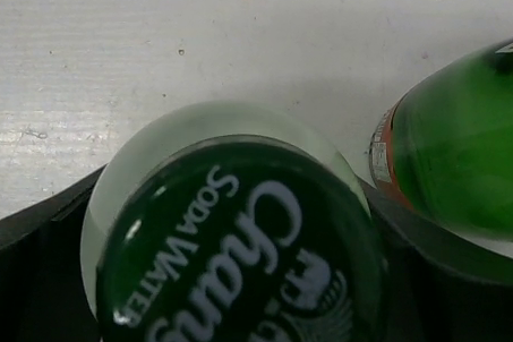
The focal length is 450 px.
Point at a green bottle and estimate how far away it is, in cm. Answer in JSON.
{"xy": [495, 147], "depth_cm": 12.1}
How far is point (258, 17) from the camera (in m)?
0.22
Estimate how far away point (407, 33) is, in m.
0.23
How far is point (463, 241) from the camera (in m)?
0.08
